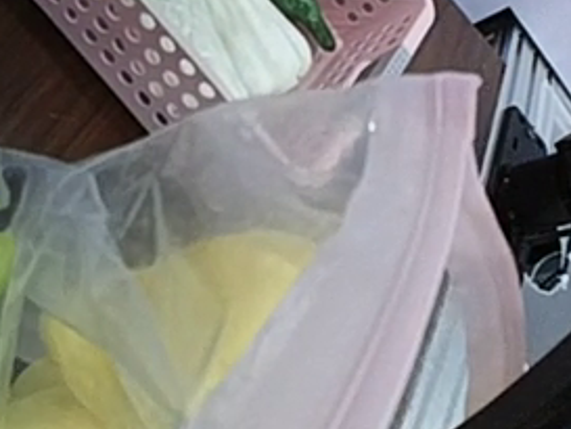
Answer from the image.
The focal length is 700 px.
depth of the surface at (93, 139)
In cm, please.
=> ~36.8 cm
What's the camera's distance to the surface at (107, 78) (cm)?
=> ~37.2 cm
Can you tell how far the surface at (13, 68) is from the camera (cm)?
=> ~34.6 cm
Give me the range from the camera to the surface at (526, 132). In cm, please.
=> ~66.8 cm
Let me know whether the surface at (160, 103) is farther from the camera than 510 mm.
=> no
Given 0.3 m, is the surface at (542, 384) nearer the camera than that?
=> yes
